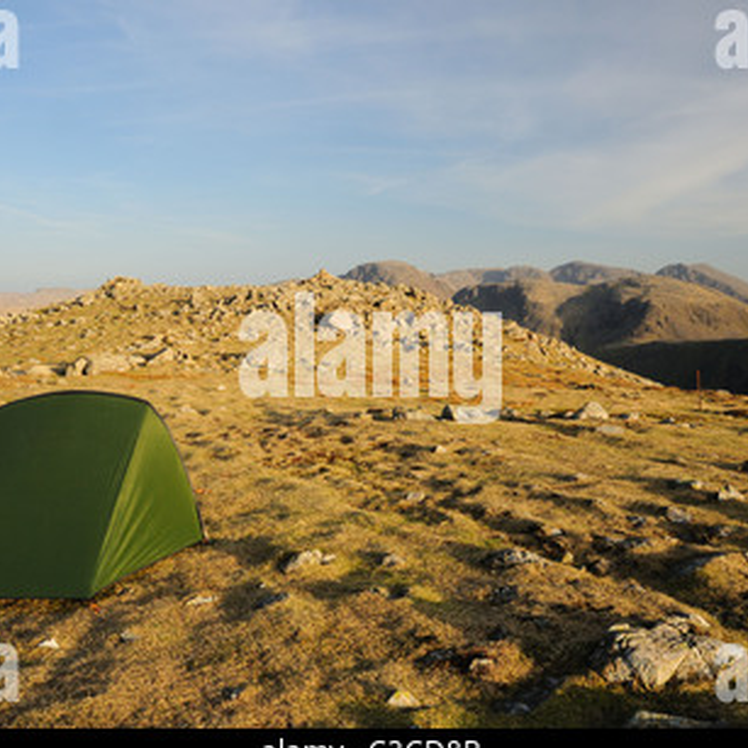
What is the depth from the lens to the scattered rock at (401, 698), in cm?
550.8
